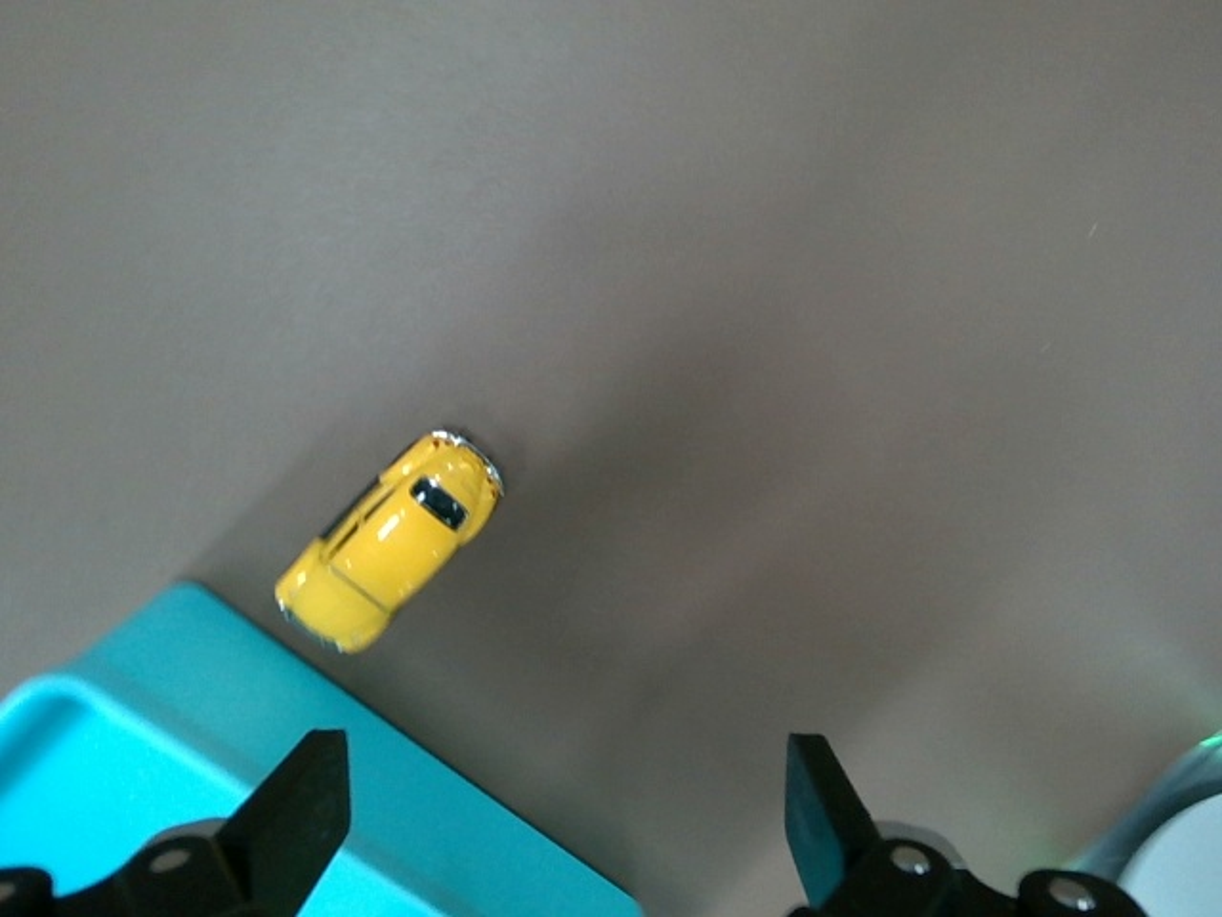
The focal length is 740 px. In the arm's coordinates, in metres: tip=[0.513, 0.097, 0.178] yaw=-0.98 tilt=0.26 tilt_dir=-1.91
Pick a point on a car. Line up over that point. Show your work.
Car: at (440, 491)
Spot straight below the gripper: (533, 506)
Error right in the picture ≈ -0.036 m
Error up in the picture ≈ 0.018 m
Picture right, in the arm's axes = (cos(yaw), sin(yaw)) = (cos(-0.98), sin(-0.98)) = (0.557, -0.830)
Picture up, in the arm's axes = (-sin(yaw), cos(yaw)) = (0.830, 0.557)
Move = error right × picture right + error up × picture up = -0.036 × (0.557, -0.830) + 0.018 × (0.830, 0.557) = (-0.005, 0.040) m
New position = tip + move = (0.513, 0.097) + (-0.005, 0.040) = (0.508, 0.137) m
Length of the move = √((-0.005)² + 0.040²) = 0.040 m
Lined up to begin with (within 0.02 m)? 0.040 ≥ 0.02, so no
